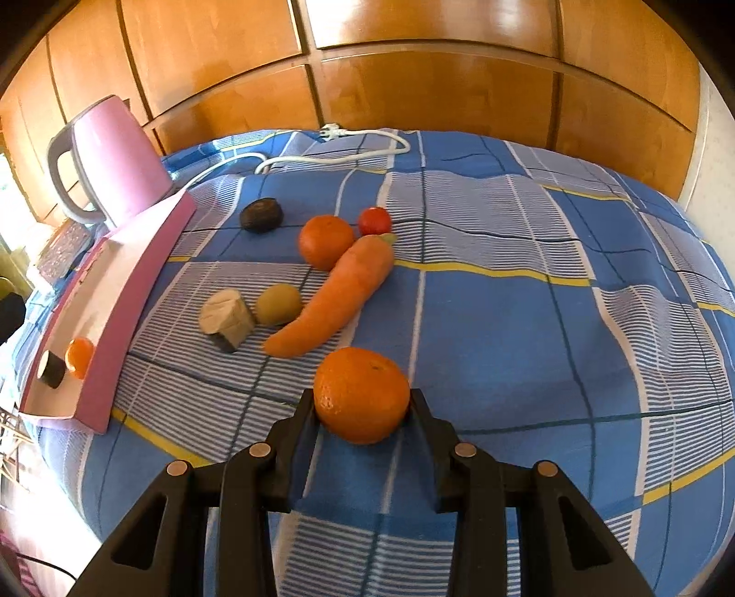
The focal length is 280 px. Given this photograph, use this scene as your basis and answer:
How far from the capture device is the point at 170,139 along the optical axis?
41.2 centimetres

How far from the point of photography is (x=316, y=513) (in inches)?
3.90

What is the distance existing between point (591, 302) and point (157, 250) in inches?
14.75

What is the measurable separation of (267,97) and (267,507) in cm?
54.2

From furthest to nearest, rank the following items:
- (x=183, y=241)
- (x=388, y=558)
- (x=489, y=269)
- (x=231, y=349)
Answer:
(x=183, y=241) → (x=489, y=269) → (x=231, y=349) → (x=388, y=558)

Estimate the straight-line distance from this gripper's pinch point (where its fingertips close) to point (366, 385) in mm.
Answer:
31

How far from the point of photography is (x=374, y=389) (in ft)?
0.33

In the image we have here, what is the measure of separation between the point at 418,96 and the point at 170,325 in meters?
0.45

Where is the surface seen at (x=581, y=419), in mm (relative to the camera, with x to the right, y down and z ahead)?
(106, 48, 99)

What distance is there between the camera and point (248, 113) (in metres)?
0.38

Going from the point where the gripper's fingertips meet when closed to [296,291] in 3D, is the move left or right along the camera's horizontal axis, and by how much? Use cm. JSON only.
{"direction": "left", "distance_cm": 4.0}

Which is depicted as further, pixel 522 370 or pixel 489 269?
pixel 489 269

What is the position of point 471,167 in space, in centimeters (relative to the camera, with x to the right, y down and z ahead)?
(12.5, -17.4, 27.0)

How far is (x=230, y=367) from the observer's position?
15.3 centimetres

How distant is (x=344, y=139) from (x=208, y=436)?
0.39 meters

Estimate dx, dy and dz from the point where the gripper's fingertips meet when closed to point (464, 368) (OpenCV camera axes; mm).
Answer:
(51, -12, 7)

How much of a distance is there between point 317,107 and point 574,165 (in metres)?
0.42

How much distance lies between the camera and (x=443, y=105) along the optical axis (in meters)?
0.33

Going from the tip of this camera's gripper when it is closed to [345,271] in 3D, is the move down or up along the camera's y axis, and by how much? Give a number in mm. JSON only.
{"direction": "up", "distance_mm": 65}

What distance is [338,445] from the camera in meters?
0.12

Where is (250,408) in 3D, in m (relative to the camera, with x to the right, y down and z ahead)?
(-0.058, 0.046, 0.135)

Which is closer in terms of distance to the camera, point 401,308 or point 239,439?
point 239,439

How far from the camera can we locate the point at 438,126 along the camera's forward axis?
1.193ft

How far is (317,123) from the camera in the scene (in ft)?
1.29

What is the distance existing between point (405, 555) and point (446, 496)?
0.161ft

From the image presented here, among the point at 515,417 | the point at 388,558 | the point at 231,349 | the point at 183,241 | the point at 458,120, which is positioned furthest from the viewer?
the point at 458,120

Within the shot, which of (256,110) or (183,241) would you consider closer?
(183,241)
